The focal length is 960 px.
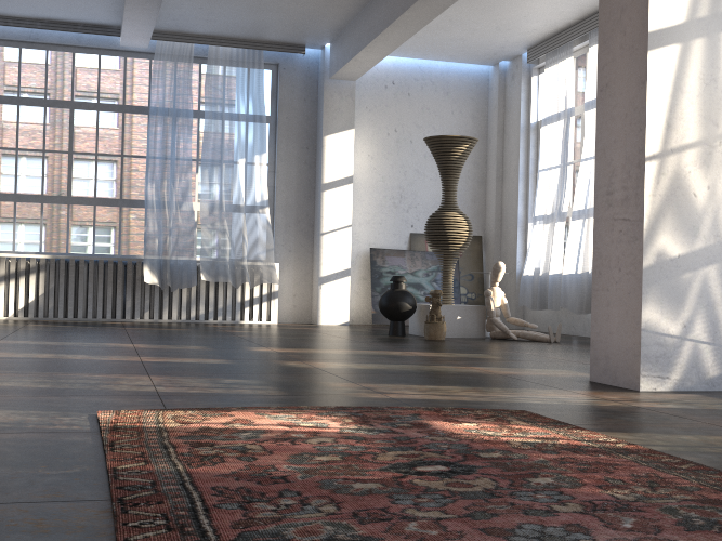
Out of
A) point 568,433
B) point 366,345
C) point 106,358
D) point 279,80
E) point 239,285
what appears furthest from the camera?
point 279,80

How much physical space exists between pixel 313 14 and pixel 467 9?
1.94 meters

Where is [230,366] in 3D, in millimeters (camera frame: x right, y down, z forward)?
(-854, 625, 6259)

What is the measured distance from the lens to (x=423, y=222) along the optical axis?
47.3 feet

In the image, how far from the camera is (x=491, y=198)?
47.4 feet

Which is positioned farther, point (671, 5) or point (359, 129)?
point (359, 129)

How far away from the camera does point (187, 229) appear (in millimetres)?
13021

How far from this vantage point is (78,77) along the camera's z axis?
1311cm

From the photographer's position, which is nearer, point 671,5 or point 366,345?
point 671,5

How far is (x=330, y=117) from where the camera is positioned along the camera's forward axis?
13.7 metres

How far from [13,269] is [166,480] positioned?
35.5 feet

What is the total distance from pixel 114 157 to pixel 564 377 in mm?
8813

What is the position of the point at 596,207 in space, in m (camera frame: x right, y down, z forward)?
(1.45, -0.39, 5.86)

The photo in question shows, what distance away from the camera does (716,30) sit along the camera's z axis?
5.48 metres

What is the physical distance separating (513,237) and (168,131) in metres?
5.12

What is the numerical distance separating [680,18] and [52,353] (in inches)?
188

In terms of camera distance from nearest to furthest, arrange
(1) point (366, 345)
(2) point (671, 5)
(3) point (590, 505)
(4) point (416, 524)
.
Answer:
(4) point (416, 524)
(3) point (590, 505)
(2) point (671, 5)
(1) point (366, 345)

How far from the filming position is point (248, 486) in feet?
8.13

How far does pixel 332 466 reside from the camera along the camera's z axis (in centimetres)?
276

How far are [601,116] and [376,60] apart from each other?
6823 millimetres

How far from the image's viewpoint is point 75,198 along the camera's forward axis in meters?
13.1

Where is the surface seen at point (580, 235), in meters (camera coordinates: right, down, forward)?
(2.70, -0.43, 11.74)
